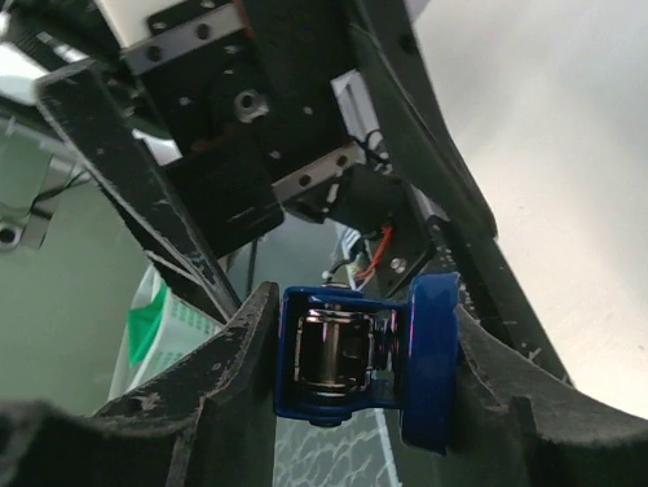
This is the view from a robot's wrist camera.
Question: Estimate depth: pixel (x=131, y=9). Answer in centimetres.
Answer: 20.7 cm

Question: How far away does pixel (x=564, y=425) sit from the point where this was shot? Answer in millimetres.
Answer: 61 mm

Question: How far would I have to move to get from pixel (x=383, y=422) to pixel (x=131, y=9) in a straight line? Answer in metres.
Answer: 0.353 m

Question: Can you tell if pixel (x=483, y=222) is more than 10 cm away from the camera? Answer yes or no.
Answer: Yes

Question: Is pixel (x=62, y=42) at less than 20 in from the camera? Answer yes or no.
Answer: Yes

